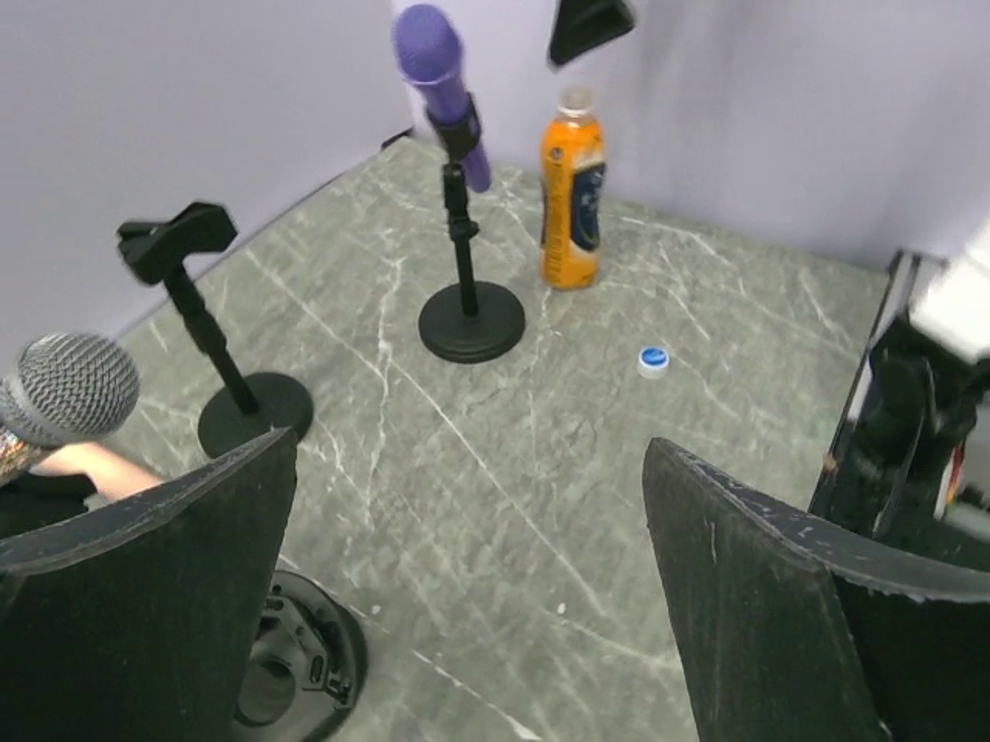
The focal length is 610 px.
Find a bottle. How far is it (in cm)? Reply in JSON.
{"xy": [573, 139], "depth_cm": 55.6}
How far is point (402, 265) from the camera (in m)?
0.74
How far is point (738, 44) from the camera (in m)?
0.64
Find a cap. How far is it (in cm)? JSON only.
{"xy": [655, 359], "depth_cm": 59.6}
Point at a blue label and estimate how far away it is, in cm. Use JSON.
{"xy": [590, 181], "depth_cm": 58.9}
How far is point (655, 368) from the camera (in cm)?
59.4
